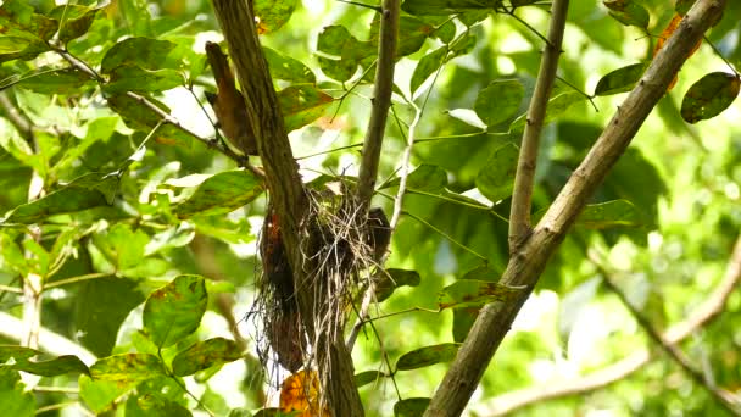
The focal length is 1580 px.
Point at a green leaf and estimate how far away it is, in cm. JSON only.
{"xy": [222, 194], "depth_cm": 154.2}
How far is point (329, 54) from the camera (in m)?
1.629
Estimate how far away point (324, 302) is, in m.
1.455
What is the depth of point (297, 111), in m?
1.569
